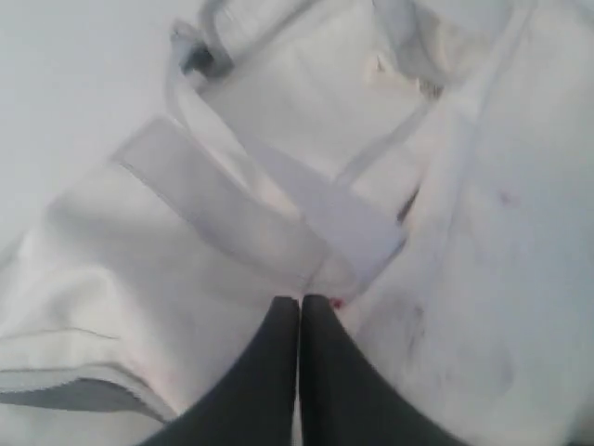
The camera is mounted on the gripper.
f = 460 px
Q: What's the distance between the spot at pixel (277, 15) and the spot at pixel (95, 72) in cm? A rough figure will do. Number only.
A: 13
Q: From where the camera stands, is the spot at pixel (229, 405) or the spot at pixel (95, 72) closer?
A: spot at pixel (229, 405)
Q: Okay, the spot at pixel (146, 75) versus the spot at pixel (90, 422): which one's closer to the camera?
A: spot at pixel (90, 422)
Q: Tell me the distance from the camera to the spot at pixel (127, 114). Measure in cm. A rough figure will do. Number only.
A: 28
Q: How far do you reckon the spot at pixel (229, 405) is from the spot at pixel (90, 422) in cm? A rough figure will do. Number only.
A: 19
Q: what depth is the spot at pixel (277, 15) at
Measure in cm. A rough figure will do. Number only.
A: 32
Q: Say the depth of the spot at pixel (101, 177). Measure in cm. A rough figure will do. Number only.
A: 26
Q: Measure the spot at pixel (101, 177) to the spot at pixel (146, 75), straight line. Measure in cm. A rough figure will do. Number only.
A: 8
